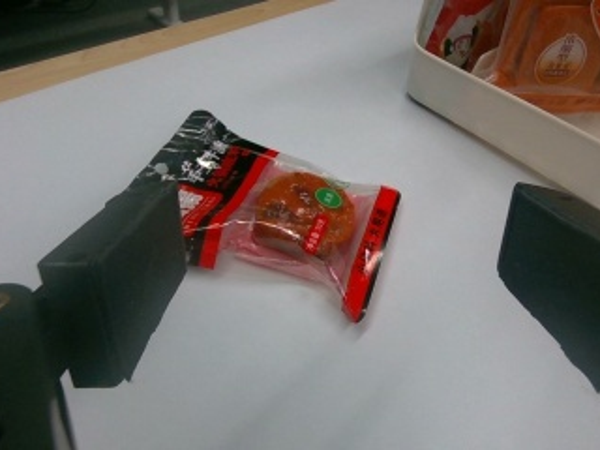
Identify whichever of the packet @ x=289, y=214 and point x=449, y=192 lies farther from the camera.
My answer is point x=449, y=192.
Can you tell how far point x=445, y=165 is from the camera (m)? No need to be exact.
0.31 m.
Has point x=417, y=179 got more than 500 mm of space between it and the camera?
no
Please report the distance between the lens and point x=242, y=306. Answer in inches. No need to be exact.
The depth is 9 in.
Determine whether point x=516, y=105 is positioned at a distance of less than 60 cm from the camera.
yes
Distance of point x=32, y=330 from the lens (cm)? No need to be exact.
6 cm from the camera.
